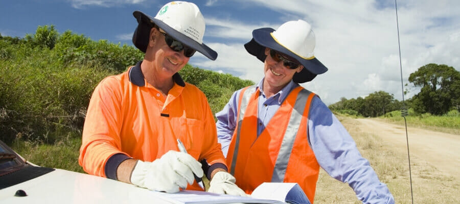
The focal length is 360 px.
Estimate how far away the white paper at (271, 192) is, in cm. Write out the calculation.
Opposite edges: (250, 195), (297, 184)
Real span ≈ 26.1 cm
Span in pixels = √((297 − 250)² + (195 − 184)²) = 48 px
Depth = focal length × real span ÷ span in pixels = 360 × 26.1 ÷ 48 = 195.8 cm
